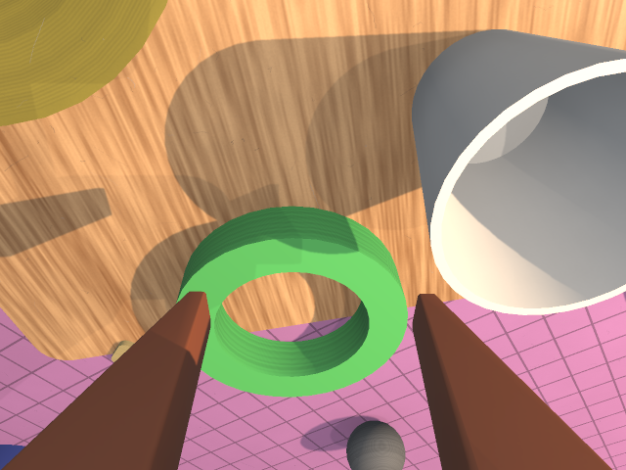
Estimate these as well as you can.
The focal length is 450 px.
At what distance from the camera does the point at (416,252) appear in centimetres? Leave out the unit. 22.8
Estimate the true distance between the point at (333,447) and the ball at (376,447). Answer in centimetres. Leave out the unit. 6.1
Which lies at a shorter distance from the camera: the ball at (376,447) or the point at (367,43)? point at (367,43)
Guess how far the cup at (530,174) is from the lens. Answer in centimetres. Leave out the unit. 17.9
